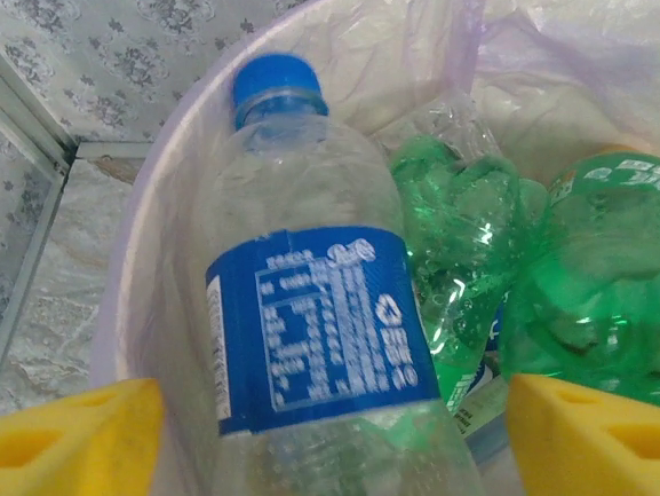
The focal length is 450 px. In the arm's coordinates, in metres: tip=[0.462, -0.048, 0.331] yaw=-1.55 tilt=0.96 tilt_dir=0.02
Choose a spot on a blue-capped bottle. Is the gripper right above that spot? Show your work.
Blue-capped bottle: at (324, 363)
Spot straight below the gripper: (332, 402)
Error right in the image ≈ -0.002 m
Error up in the image ≈ 0.007 m
Image right, in the arm's axes = (cos(yaw), sin(yaw)) = (cos(-1.55), sin(-1.55)) = (0.021, -1.000)
Image up, in the arm's axes = (-sin(yaw), cos(yaw)) = (1.000, 0.021)
Move = error right × image right + error up × image up = -0.002 × (0.021, -1.000) + 0.007 × (1.000, 0.021) = (0.007, 0.002) m
Target = tip + move = (0.462, -0.048) + (0.007, 0.002) = (0.469, -0.046) m
Length of the move = √(0.007² + 0.002²) = 0.007 m
Lined up (within 0.02 m)? 0.007 < 0.02, so yes
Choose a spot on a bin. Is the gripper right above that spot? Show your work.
Bin: at (565, 48)
Spot straight below the gripper: (332, 402)
Error right in the image ≈ 0.107 m
Error up in the image ≈ 0.161 m
Image right, in the arm's axes = (cos(yaw), sin(yaw)) = (cos(-1.55), sin(-1.55)) = (0.021, -1.000)
Image up, in the arm's axes = (-sin(yaw), cos(yaw)) = (1.000, 0.021)
Move = error right × image right + error up × image up = 0.107 × (0.021, -1.000) + 0.161 × (1.000, 0.021) = (0.163, -0.104) m
Target = tip + move = (0.462, -0.048) + (0.163, -0.104) = (0.625, -0.152) m
Length of the move = √(0.163² + (-0.104)²) = 0.193 m
Lined up (within 0.02 m)? 0.193 ≥ 0.02, so no
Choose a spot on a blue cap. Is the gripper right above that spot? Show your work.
Blue cap: at (272, 71)
Spot straight below the gripper: (332, 402)
Error right in the image ≈ -0.021 m
Error up in the image ≈ 0.106 m
Image right, in the arm's axes = (cos(yaw), sin(yaw)) = (cos(-1.55), sin(-1.55)) = (0.021, -1.000)
Image up, in the arm's axes = (-sin(yaw), cos(yaw)) = (1.000, 0.021)
Move = error right × image right + error up × image up = -0.021 × (0.021, -1.000) + 0.106 × (1.000, 0.021) = (0.106, 0.023) m
Target = tip + move = (0.462, -0.048) + (0.106, 0.023) = (0.568, -0.025) m
Length of the move = √(0.106² + 0.023²) = 0.108 m
Lined up (within 0.02 m)? 0.108 ≥ 0.02, so no
